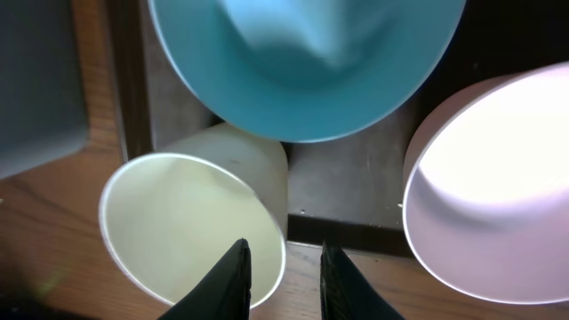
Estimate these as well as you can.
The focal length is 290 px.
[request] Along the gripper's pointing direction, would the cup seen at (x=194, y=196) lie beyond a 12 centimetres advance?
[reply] no
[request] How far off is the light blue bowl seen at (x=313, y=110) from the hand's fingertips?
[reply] approx. 8.3 centimetres
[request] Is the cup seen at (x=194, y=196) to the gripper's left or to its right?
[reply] left
